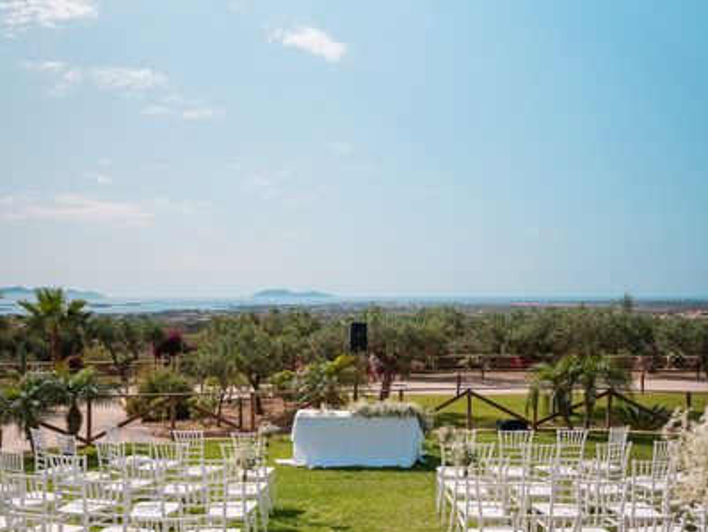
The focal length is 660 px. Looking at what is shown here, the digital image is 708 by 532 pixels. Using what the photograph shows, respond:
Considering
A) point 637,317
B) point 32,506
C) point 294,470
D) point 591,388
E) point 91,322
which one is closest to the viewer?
point 32,506

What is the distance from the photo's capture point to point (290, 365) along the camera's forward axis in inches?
754

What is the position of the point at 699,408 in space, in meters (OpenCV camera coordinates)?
(8.86, 3.69, 16.91)

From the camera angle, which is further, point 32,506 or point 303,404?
point 303,404

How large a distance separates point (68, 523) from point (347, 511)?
3.40 metres

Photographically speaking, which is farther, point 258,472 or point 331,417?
point 331,417

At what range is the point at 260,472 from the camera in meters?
7.88

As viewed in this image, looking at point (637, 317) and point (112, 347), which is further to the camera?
point (112, 347)

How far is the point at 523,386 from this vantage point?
906 inches

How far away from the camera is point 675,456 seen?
2.92 metres

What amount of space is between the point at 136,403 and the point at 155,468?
10.3 metres

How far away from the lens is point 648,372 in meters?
26.1

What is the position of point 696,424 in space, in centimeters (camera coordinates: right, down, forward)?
(142, 66, 272)

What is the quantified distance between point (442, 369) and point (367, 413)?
16.9 metres

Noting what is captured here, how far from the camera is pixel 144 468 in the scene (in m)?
8.22

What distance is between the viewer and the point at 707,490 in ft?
8.52

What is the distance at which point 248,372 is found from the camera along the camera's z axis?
1785 cm

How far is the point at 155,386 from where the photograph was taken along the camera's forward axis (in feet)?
55.1

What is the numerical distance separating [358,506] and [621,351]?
1792 centimetres

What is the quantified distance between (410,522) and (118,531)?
3576 millimetres

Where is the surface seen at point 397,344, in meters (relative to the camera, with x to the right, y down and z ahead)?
(1.23, 2.28, 18.76)

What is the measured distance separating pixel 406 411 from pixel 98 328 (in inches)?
1196

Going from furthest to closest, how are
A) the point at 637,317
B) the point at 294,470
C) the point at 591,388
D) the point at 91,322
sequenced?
1. the point at 91,322
2. the point at 637,317
3. the point at 591,388
4. the point at 294,470
